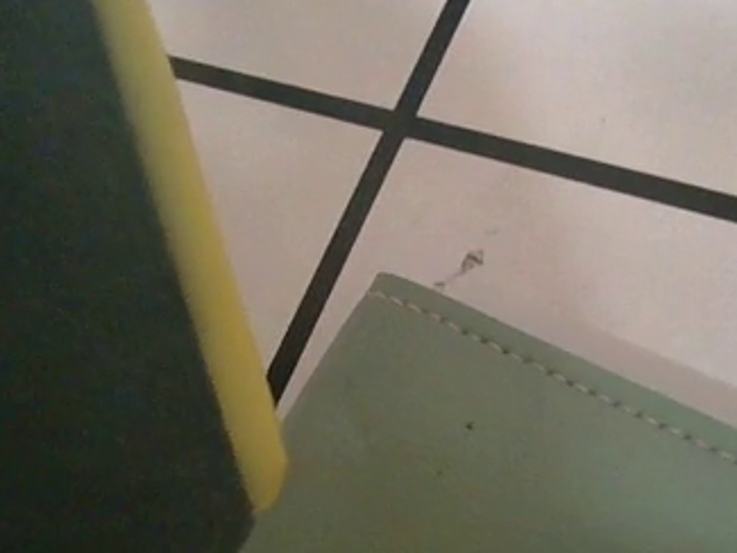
closer one? the surface at x=19, y=307 / the surface at x=268, y=252
Reply in plain English. Weighing the surface at x=19, y=307 against the surface at x=268, y=252 for camera distance, the nearer is the surface at x=19, y=307.
The surface at x=243, y=404 from the surface at x=268, y=252, distance? Reply in plain English. Going straight from the surface at x=243, y=404 to the surface at x=268, y=252 covers 3.1 inches.
Check: the surface at x=246, y=121 nearer than 10 inches to camera? True or false? true
Which is at a greater distance from the camera, the surface at x=391, y=107 or the surface at x=10, y=89? Reply in plain English. Checking the surface at x=391, y=107 against the surface at x=10, y=89, the farther from the camera turns out to be the surface at x=391, y=107.
